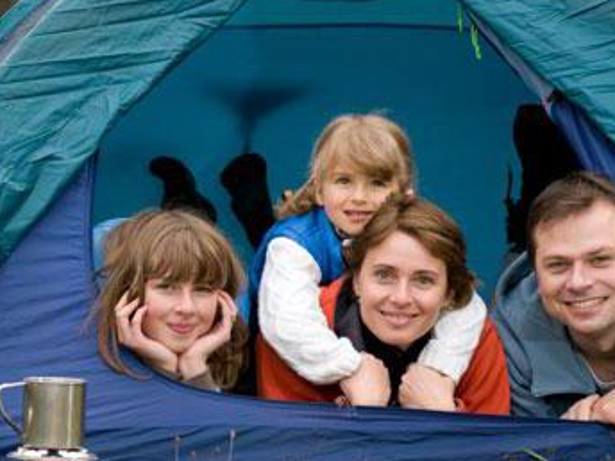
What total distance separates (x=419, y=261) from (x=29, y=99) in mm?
900

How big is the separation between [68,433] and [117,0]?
4.64 feet

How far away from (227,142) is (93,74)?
10.8 feet

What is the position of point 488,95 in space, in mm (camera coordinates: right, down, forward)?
(542, -403, 10840)

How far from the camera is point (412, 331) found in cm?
781

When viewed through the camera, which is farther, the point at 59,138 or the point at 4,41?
the point at 4,41

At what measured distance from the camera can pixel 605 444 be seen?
7437mm

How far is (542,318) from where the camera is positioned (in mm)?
7983

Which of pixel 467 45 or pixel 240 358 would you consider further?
pixel 467 45

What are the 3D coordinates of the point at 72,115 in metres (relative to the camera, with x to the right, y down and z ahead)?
(-0.50, -0.24, 7.68)

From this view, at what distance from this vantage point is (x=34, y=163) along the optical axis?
299 inches

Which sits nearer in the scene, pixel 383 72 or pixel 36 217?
pixel 36 217

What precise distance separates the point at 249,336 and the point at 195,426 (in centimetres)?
82

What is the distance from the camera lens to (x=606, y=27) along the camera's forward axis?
7.79 meters

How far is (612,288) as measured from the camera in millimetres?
7549

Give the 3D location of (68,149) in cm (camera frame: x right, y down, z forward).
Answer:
(-50, -17, 762)

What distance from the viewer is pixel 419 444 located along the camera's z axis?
748 cm

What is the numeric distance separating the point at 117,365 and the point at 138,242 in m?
0.40

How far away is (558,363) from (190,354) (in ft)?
2.61

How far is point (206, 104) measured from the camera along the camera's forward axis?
1095 centimetres

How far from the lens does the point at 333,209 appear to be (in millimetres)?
8505
